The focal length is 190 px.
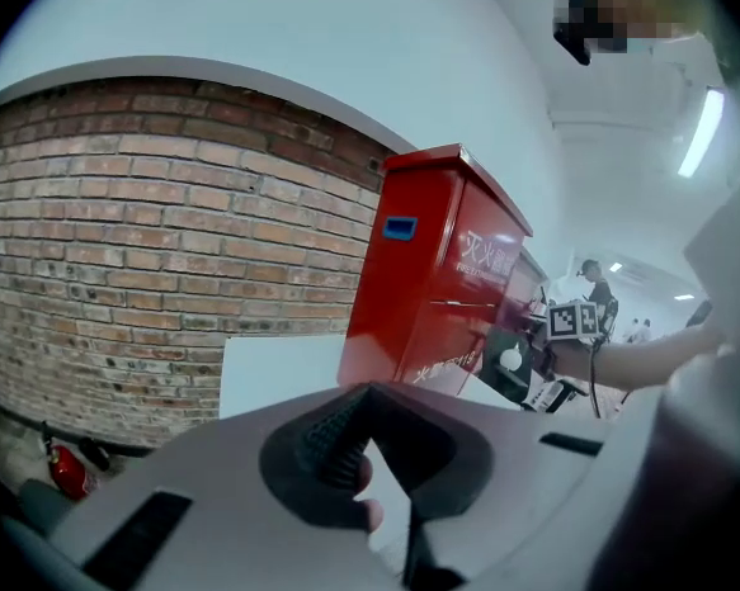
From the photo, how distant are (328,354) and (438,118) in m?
0.852

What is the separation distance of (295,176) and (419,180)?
0.374 meters

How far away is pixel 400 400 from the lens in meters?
0.087

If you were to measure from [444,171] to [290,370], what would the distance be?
55.6 cm

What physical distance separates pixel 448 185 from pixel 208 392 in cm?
91.0

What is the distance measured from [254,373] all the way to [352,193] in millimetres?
595

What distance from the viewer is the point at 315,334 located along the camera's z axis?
2.255ft

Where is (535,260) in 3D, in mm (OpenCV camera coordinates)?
(1618, -329, 1530)

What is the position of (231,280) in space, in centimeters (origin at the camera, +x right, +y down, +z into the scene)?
(-39.2, -3.9, 47.3)

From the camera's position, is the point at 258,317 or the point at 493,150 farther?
the point at 493,150

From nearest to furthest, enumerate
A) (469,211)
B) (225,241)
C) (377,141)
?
(469,211), (225,241), (377,141)

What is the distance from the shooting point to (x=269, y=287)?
0.540 meters

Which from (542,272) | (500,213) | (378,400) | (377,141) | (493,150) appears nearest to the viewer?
(378,400)

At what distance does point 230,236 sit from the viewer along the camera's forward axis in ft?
1.418

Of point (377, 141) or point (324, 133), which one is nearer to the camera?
point (324, 133)

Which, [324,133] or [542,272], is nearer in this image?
[324,133]

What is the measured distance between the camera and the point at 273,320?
1.911ft

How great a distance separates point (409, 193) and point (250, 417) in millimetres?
340

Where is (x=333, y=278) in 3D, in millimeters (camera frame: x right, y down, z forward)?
(-126, -58, 645)

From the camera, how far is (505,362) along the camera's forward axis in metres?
1.039

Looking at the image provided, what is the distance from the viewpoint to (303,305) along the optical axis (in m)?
0.622

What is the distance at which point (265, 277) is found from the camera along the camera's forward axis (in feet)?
1.719

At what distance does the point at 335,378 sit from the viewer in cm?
50.6
